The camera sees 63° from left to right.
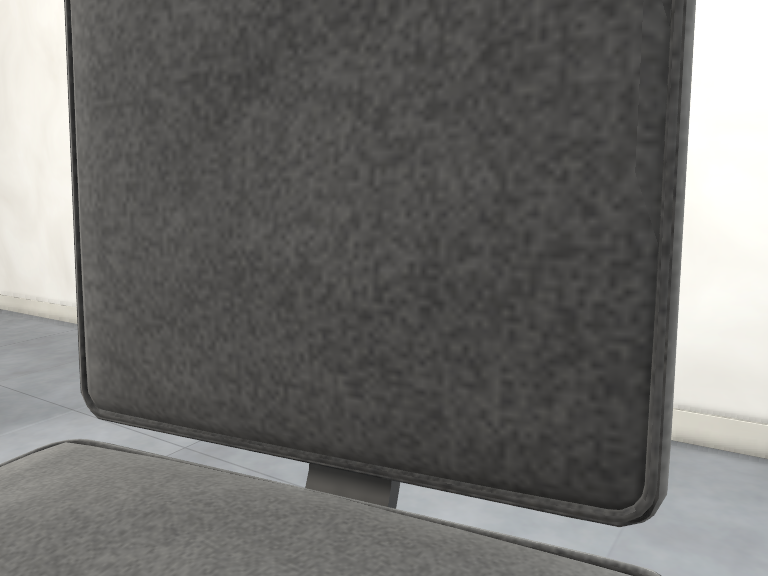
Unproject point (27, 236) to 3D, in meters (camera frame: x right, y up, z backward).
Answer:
(-1.782, 0.257, -3.108)

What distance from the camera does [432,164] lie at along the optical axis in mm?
337

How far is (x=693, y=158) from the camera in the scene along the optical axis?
1389 millimetres

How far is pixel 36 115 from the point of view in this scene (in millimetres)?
2879

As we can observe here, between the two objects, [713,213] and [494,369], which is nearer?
[494,369]

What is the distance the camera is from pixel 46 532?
33.5 cm

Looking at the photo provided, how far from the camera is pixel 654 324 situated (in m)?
0.305

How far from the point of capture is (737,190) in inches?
53.22

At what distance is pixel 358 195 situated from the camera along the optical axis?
14.02 inches

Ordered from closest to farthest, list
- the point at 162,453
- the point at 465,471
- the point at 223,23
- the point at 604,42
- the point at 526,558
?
the point at 604,42, the point at 526,558, the point at 465,471, the point at 223,23, the point at 162,453

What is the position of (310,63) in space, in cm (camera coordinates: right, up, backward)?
(-4.4, 13.3, -36.9)

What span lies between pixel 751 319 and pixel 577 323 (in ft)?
4.217

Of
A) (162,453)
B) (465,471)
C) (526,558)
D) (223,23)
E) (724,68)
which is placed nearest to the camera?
(526,558)

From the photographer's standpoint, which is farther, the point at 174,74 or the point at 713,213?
the point at 713,213

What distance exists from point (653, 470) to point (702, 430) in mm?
1328

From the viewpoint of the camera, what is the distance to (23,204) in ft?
10.101

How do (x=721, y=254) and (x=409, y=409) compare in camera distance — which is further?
(x=721, y=254)

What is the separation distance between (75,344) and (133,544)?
2538 mm

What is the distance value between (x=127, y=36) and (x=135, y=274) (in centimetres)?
16.2

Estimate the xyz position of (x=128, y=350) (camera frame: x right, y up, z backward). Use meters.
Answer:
(-0.188, -0.046, -0.457)

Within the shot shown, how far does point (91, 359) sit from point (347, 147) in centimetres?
27.3

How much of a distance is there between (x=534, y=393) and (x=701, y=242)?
126.7 cm

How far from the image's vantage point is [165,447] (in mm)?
1553
